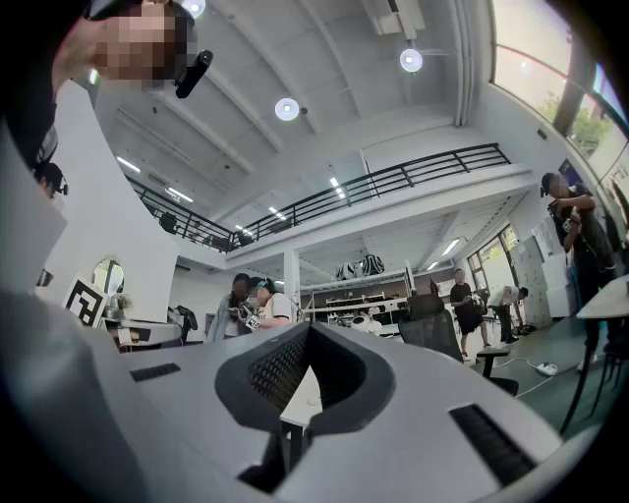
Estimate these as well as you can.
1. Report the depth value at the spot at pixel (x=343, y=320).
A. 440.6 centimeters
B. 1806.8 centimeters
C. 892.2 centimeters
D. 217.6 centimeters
A
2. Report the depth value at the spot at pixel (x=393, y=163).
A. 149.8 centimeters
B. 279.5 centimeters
B
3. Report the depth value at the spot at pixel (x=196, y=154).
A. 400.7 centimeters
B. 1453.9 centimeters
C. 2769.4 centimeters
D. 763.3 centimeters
A
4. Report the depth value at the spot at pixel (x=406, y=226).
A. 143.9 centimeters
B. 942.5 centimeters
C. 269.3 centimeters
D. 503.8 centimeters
C
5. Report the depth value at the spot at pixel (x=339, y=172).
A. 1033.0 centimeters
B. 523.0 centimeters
B
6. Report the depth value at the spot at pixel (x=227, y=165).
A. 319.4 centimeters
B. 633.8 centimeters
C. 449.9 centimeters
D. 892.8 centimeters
C
